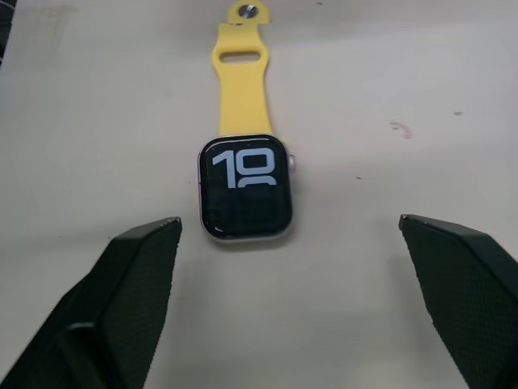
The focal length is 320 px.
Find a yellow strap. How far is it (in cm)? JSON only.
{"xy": [241, 79], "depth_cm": 14.7}
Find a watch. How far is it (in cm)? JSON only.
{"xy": [245, 165], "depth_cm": 11.2}
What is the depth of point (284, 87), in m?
0.147
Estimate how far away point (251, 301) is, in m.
0.107
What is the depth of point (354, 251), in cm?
11.2
